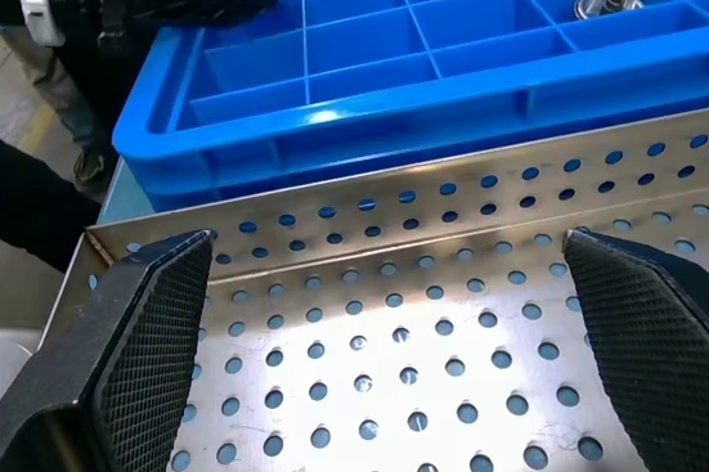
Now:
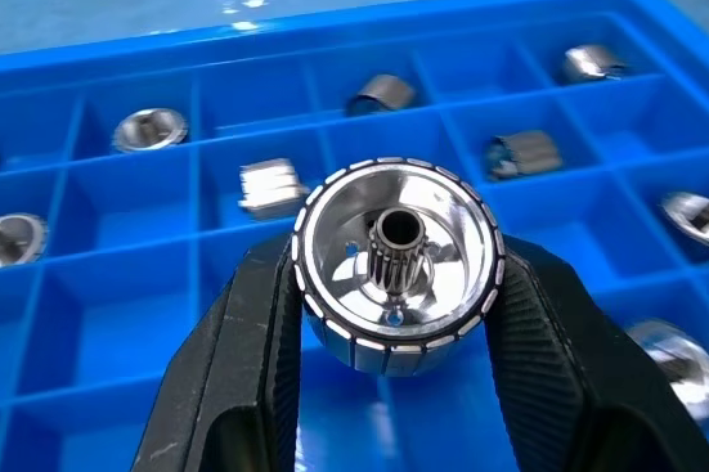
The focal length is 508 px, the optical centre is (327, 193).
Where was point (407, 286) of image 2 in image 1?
moved
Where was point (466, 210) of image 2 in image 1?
moved
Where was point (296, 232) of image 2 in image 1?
moved
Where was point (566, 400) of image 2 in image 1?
on the gripper
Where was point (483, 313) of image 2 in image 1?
on the gripper
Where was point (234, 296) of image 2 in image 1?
on the gripper
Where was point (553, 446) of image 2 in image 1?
on the gripper
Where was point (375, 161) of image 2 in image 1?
moved
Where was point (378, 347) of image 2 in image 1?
moved
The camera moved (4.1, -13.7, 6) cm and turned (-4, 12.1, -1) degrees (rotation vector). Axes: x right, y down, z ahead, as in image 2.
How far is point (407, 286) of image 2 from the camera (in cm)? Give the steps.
In image 1: it moved, so can't triangulate
Depth: about 8.2 cm
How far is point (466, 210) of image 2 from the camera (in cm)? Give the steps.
In image 1: it moved, so can't triangulate
Depth: about 8.8 cm
